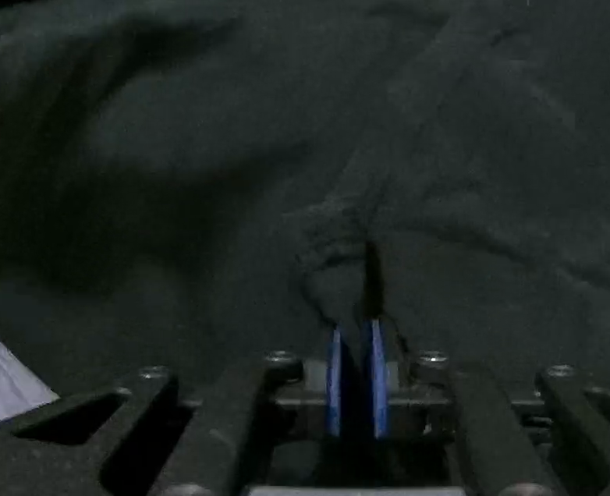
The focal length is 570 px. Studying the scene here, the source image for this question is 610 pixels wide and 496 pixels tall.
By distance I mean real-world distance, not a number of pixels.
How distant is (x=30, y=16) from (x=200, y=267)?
231mm

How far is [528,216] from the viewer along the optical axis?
16.5cm

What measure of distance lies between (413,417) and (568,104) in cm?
15.0

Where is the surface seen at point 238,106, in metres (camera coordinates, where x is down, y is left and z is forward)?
(-0.056, 0.027, 0.227)

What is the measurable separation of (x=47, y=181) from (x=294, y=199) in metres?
0.11

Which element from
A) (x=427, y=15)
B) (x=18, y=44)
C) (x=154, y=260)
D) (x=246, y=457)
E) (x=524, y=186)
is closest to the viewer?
(x=246, y=457)

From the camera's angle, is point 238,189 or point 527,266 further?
point 238,189

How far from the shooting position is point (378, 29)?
0.24m

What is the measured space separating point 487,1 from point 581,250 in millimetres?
134

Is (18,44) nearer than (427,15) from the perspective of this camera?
No

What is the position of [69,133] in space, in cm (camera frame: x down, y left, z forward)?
(-4.8, 10.5, 24.0)

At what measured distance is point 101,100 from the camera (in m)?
0.25

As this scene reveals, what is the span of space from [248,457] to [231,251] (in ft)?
0.43

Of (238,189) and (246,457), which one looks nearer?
(246,457)

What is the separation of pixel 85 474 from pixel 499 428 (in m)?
0.05

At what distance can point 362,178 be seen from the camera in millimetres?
198

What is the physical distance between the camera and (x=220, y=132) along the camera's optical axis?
0.727 ft

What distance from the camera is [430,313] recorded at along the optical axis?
15.8 cm

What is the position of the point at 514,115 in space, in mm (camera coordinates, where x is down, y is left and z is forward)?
(-46, -73, 191)

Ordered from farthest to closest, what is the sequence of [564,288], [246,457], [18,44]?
[18,44] > [564,288] > [246,457]

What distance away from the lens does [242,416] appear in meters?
0.08

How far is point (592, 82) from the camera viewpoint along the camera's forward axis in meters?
0.20

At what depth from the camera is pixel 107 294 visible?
8.14 inches
